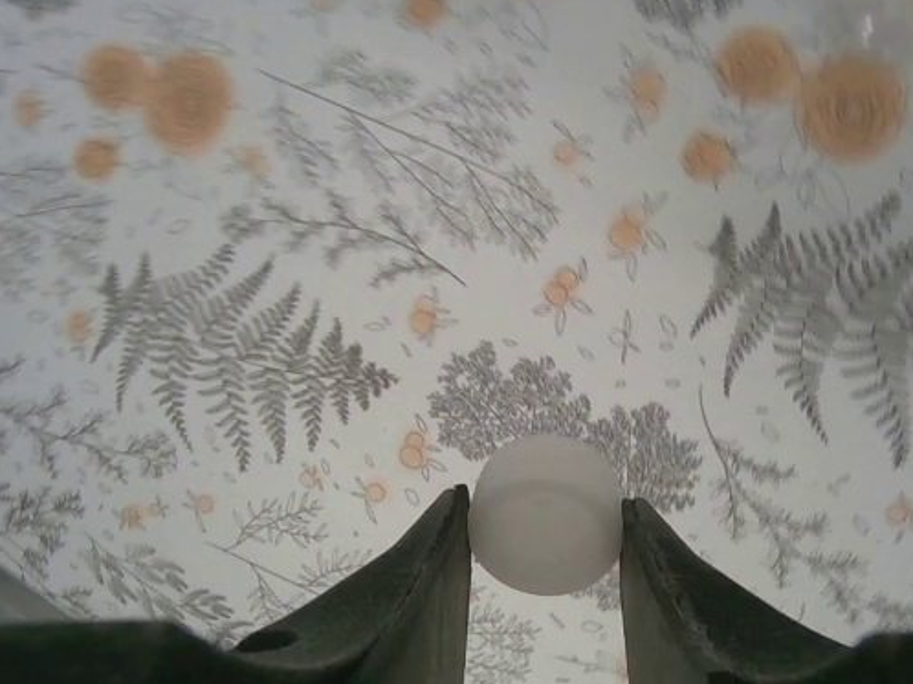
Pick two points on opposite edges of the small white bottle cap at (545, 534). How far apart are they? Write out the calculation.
Actual size ≈ 3.2 cm
Edge pixels: (545, 435), (545, 595)
Size in pixels = 595 − 435 = 160 px
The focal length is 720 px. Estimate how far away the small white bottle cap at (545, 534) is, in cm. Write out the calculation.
Distance from the camera = focal length × actual size ÷ size in pixels = 720 × 3.2 ÷ 160 = 14.4 cm
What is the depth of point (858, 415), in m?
0.285
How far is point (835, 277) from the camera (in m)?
0.283
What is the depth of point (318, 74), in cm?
31.9
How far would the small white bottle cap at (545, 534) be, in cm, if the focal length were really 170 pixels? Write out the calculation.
Distance from the camera = focal length × actual size ÷ size in pixels = 170 × 3.2 ÷ 160 = 3.4 cm
